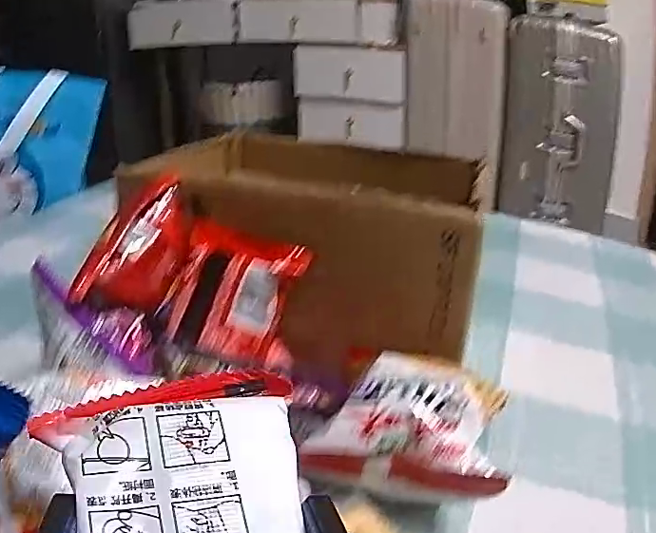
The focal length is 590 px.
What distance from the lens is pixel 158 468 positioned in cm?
10.8

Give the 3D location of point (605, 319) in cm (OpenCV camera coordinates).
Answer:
(24.1, 3.5, 46.1)

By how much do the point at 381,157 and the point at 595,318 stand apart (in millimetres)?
222

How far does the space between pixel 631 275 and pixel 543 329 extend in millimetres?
204

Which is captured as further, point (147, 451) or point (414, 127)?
point (414, 127)

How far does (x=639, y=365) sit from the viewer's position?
1.309ft

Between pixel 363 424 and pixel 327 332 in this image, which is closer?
pixel 363 424

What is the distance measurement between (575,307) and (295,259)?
28.9 cm

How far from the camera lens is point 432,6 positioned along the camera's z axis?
73.34 inches

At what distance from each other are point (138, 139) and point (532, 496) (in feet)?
8.182

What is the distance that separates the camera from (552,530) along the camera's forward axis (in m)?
0.250

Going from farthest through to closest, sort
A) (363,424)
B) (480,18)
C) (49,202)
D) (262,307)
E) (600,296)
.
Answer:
(480,18)
(49,202)
(600,296)
(262,307)
(363,424)

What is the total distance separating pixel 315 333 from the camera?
1.098 feet

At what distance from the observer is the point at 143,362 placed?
0.276 metres

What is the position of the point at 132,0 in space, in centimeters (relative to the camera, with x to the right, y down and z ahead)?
(-77.4, -120.1, 227.6)

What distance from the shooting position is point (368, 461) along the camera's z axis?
0.236 m

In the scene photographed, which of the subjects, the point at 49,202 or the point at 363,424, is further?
the point at 49,202

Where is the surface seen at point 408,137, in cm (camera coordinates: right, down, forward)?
(30.5, -47.4, 210.0)

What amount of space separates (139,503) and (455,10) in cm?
203.2

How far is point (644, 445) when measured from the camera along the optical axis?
0.313 meters

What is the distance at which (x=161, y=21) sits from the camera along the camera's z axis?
7.044 ft

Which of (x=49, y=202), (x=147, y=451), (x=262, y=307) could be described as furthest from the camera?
(x=49, y=202)

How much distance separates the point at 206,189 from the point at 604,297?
37.7 cm
